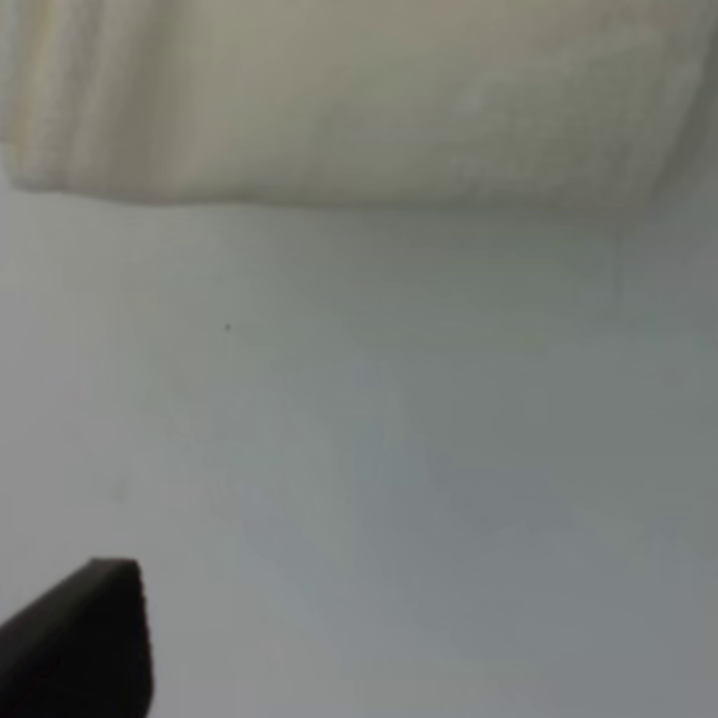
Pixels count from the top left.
the cream-white towel seen at (346, 99) distance (gripper tips) (m) ... 0.068
